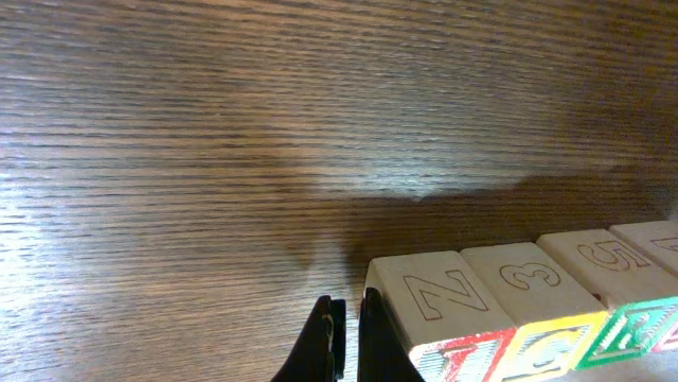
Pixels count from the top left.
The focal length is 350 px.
Measured from the camera, the closer of the surface at (53, 223) and the surface at (392, 226) is the surface at (53, 223).
Looking through the camera, the surface at (382, 28) is about 7.2 centimeters away.
The z-distance from the camera to the surface at (653, 308) is 9.6 centimeters.
